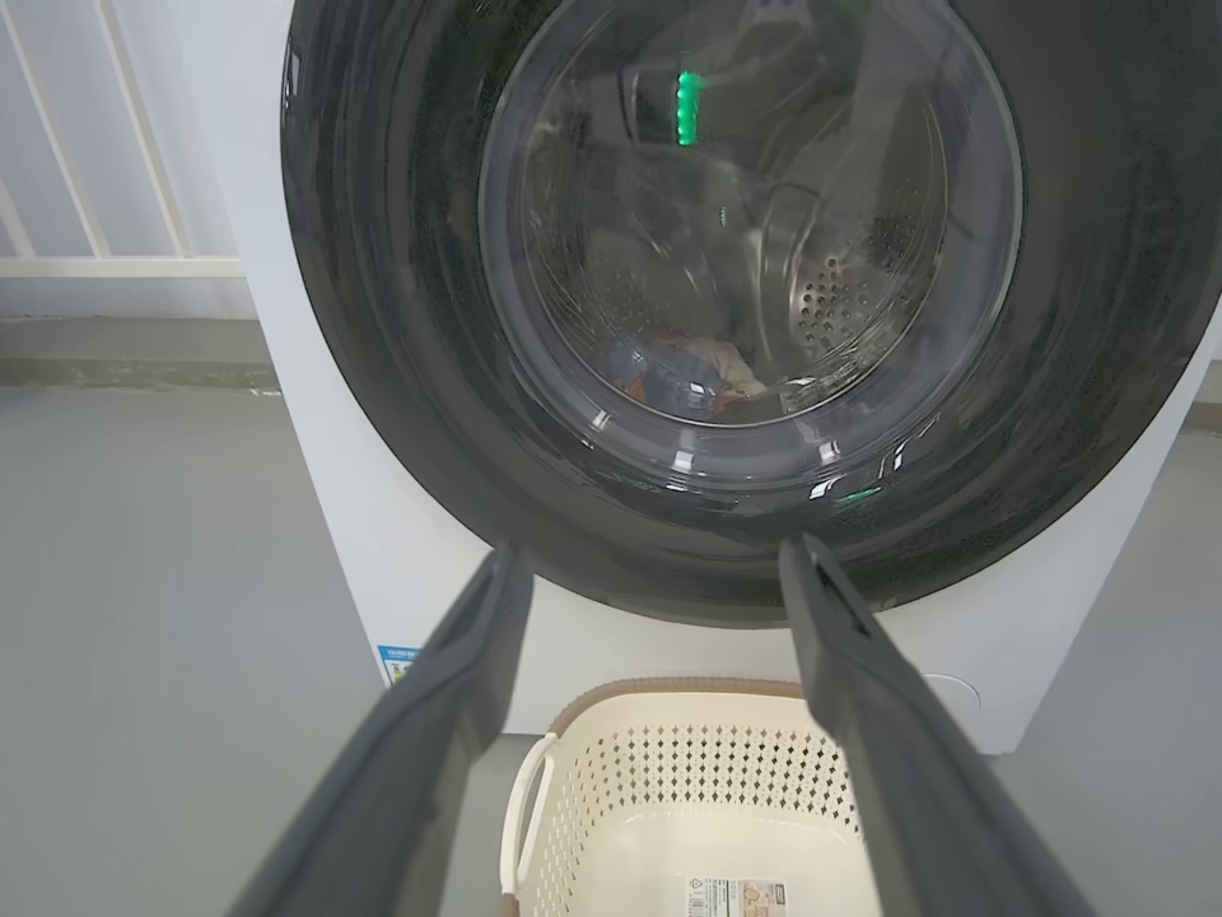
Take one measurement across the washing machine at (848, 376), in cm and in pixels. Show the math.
True span ≈ 55.9 cm
Opposite edges: (279, 376), (1200, 376)
Span in pixels = 1200 − 279 = 921 px
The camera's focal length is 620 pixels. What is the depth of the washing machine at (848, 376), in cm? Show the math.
Distance from the camera = focal length × true span / span in pixels = 620 × 55.9 / 921 = 37.6 cm
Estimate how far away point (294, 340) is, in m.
0.372
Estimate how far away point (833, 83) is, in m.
0.303
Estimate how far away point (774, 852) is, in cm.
48.7
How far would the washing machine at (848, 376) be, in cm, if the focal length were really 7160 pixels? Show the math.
Distance from the camera = focal length × true span / span in pixels = 7160 × 55.9 / 921 = 434.6 cm
